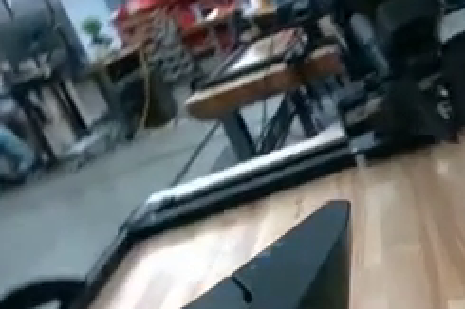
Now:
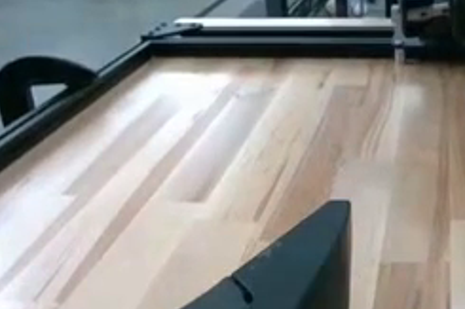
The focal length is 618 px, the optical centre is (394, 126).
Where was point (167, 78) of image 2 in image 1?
[156, 256]
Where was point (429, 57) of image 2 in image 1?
[390, 152]
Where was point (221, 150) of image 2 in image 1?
out of view
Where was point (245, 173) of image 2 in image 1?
out of view
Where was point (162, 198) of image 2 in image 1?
out of view
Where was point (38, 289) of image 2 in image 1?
out of view
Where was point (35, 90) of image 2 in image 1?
out of view
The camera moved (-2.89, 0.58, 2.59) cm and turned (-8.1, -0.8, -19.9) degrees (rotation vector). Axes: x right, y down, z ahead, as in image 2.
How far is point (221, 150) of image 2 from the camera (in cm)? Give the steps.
Same point in image 1: out of view, so can't triangulate
Estimated depth ≈ 53.2 cm
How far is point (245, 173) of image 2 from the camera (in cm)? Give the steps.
Same point in image 1: out of view, so can't triangulate
Estimated depth ≈ 49.2 cm
